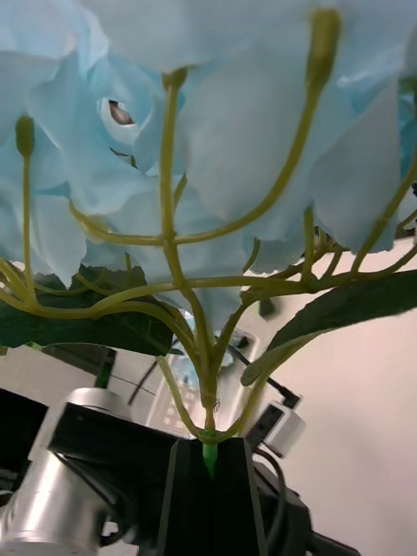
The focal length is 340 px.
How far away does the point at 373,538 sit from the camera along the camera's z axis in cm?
37.8

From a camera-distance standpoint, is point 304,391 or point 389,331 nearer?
point 389,331

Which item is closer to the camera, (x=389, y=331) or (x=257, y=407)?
(x=389, y=331)

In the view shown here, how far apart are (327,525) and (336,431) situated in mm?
114

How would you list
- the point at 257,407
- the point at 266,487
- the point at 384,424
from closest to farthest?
the point at 266,487 → the point at 384,424 → the point at 257,407

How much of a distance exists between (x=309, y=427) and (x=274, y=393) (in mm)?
114

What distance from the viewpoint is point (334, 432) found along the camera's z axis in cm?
48.0

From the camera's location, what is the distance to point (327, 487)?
45.4 centimetres

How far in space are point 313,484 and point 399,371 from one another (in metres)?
0.202

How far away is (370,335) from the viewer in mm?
492

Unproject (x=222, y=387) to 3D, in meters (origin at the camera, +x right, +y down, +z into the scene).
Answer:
(0.044, 0.253, 0.800)

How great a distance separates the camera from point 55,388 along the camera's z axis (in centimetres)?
187.5

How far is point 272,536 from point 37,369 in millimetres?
1891

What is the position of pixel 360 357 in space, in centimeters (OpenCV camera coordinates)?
(22.7, 11.3, 49.1)

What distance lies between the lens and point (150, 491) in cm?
26.8

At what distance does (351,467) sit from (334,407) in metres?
0.085

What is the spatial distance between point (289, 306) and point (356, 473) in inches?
13.34

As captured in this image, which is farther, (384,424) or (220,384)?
(220,384)

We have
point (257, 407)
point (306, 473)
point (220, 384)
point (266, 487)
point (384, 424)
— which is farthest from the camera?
point (220, 384)

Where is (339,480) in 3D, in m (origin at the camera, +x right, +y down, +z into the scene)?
(0.177, 0.265, 0.443)

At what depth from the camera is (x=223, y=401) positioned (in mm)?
774

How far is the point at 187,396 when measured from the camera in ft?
2.946

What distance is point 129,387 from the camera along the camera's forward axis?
222.2cm
